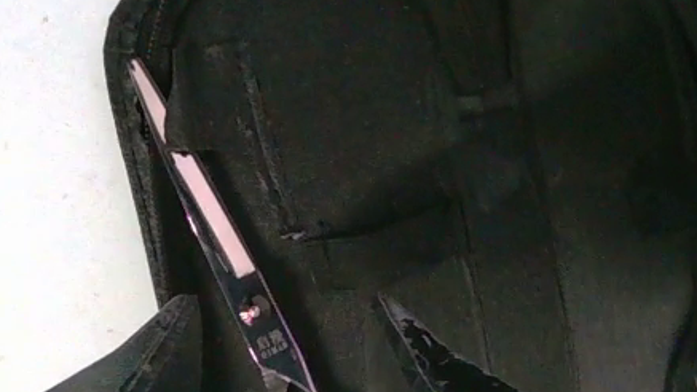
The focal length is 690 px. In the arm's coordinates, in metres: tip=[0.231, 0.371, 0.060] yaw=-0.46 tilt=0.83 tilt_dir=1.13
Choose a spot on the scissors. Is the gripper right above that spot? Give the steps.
Scissors: pixel (242, 275)
Spot straight below the gripper: (285, 287)
Gap right in the picture ≈ -0.012 m
Gap up in the picture ≈ 0.003 m
Picture right, in the arm's axes = (cos(yaw), sin(yaw)) = (cos(-0.46), sin(-0.46)) = (0.896, -0.444)
Picture up, in the arm's axes = (-sin(yaw), cos(yaw)) = (0.444, 0.896)
Move = gap right * picture right + gap up * picture up = -0.012 * (0.896, -0.444) + 0.003 * (0.444, 0.896) = (-0.009, 0.008) m
New position = tip + move = (0.231, 0.371) + (-0.009, 0.008) = (0.222, 0.379) m
Length of the move = sqrt((-0.009)^2 + 0.008^2) = 0.012 m
Lined up (within 0.02 m)? 0.012 < 0.02, so yes
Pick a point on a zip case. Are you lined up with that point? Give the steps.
Zip case: pixel (560, 165)
Spot straight below the gripper: (285, 287)
Gap right in the picture ≈ 0.071 m
Gap up in the picture ≈ 0.033 m
Picture right, in the arm's axes = (cos(yaw), sin(yaw)) = (cos(-0.46), sin(-0.46)) = (0.896, -0.444)
Picture up, in the arm's axes = (-sin(yaw), cos(yaw)) = (0.444, 0.896)
Move = gap right * picture right + gap up * picture up = 0.071 * (0.896, -0.444) + 0.033 * (0.444, 0.896) = (0.078, -0.002) m
New position = tip + move = (0.231, 0.371) + (0.078, -0.002) = (0.309, 0.369) m
Length of the move = sqrt(0.078^2 + (-0.002)^2) = 0.078 m
Lined up (within 0.02 m)? 0.078 >= 0.02, so no
